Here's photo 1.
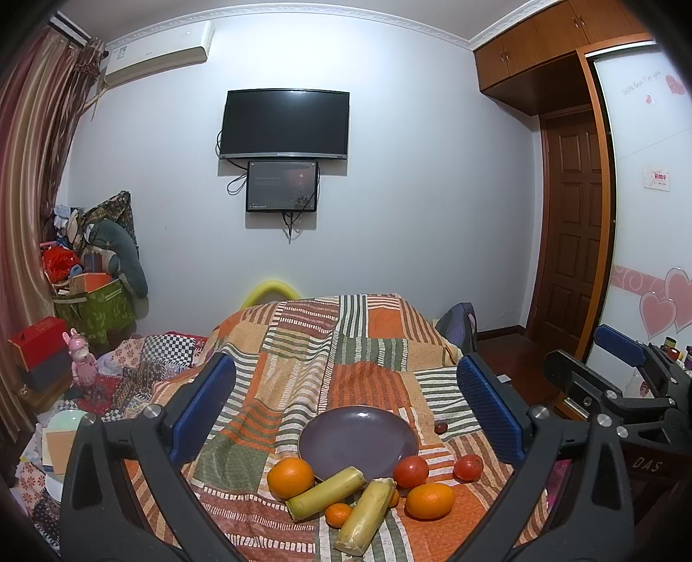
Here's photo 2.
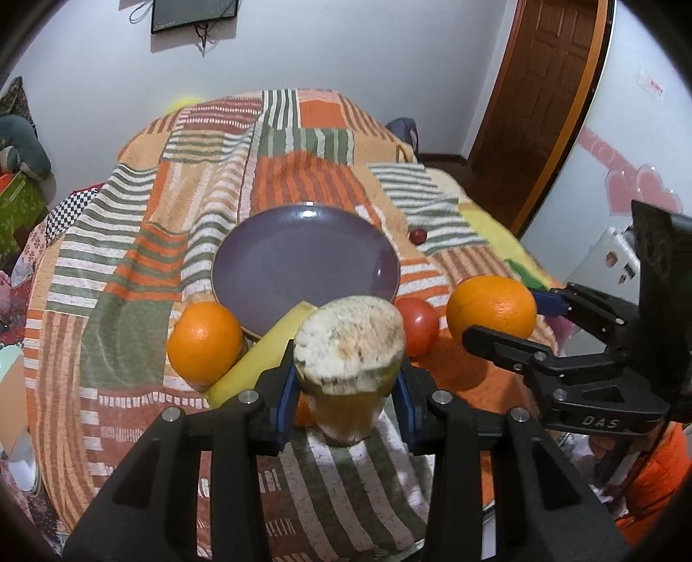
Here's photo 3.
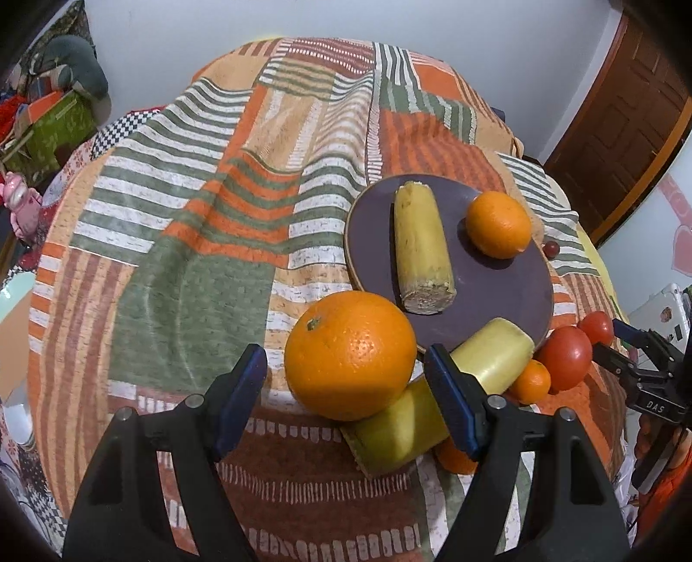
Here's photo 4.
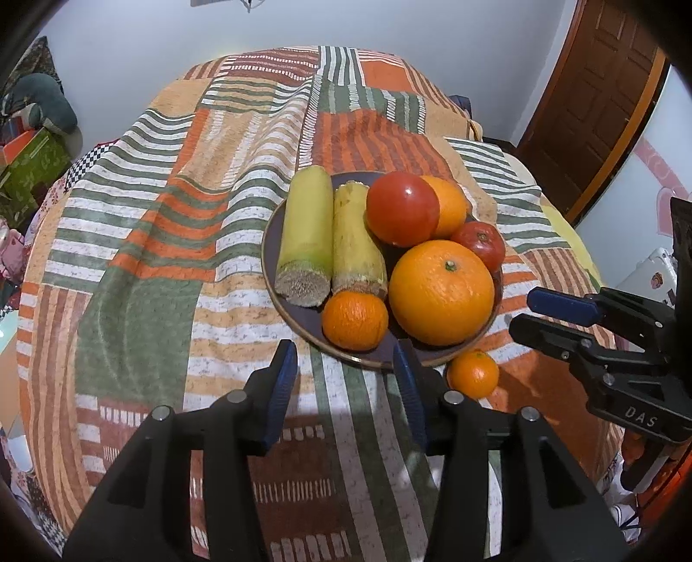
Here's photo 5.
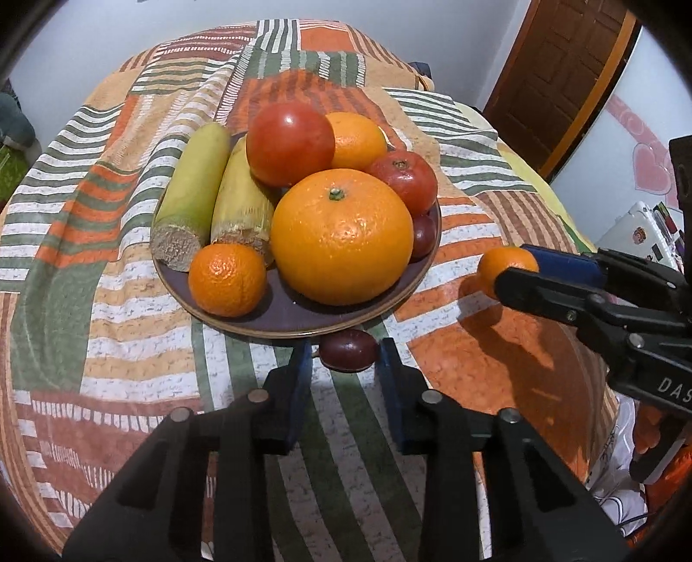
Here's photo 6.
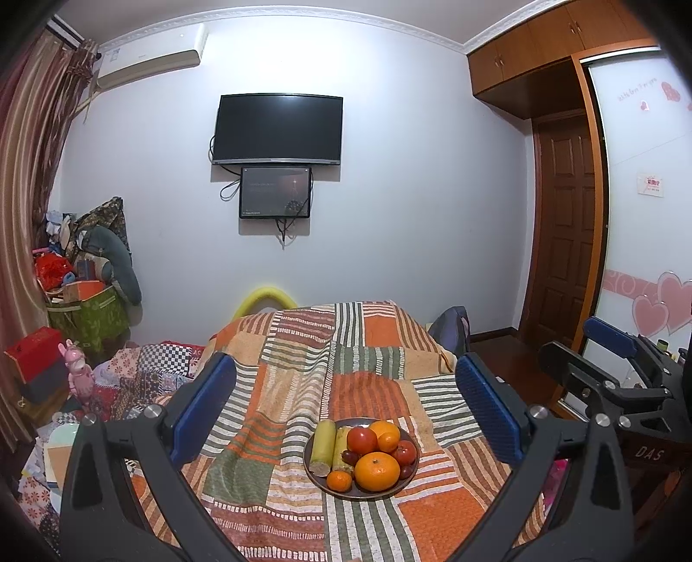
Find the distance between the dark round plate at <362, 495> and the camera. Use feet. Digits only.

1.0

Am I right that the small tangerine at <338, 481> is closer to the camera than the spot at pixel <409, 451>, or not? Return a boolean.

True

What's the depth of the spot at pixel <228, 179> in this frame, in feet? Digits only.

4.5

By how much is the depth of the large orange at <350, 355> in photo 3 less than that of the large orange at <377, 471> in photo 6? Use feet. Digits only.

0.7

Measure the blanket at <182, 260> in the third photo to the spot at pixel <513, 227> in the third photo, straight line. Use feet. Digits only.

0.8

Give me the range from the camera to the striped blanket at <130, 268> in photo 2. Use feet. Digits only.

0.7

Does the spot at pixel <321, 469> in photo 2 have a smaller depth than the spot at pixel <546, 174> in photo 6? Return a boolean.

True

